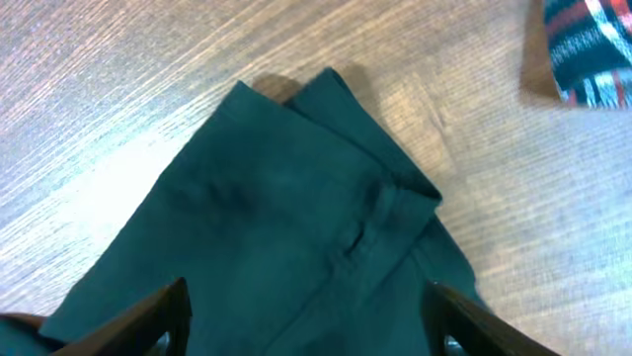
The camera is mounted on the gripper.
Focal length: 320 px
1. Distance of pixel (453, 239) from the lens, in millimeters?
155 millimeters.
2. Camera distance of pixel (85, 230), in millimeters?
214 millimeters.
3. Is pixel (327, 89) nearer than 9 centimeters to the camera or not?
No.
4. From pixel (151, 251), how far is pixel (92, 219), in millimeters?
57 millimeters.
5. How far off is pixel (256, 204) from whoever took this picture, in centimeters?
17.2 centimeters.
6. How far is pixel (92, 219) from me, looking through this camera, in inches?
8.3 inches.
